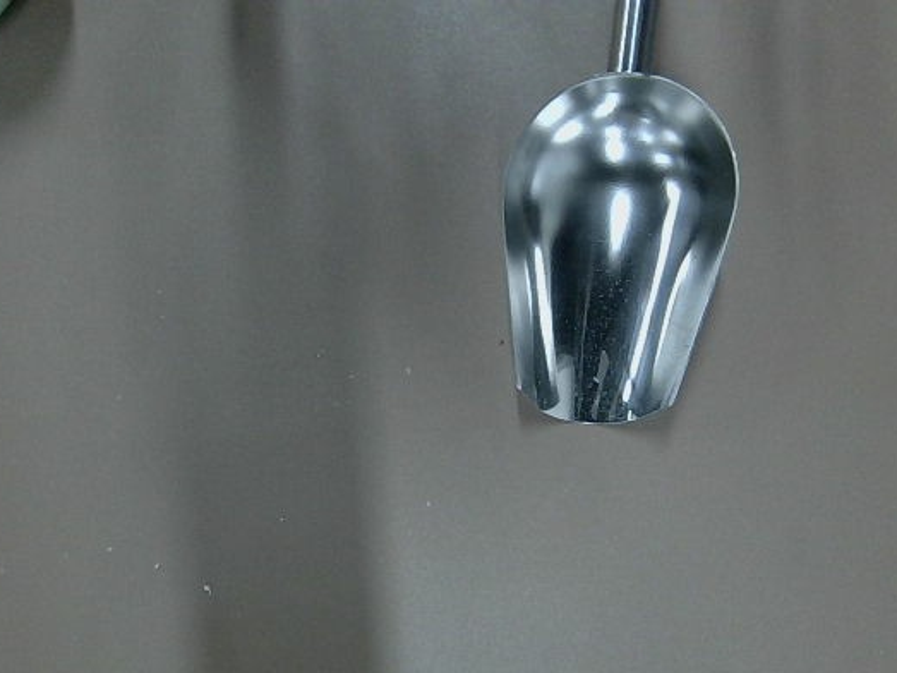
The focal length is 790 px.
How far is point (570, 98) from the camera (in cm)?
32.3
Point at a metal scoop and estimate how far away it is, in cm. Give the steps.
Pixel: (621, 175)
Opposite edges: (505, 211), (734, 211)
Span in pixels = 734 − 505 = 229 px
Real span ≈ 9.4 cm
Distance from the camera = focal length × real span / span in pixels = 790 × 9.4 / 229 = 32.4 cm
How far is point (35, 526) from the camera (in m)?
0.383
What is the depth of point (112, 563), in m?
0.381
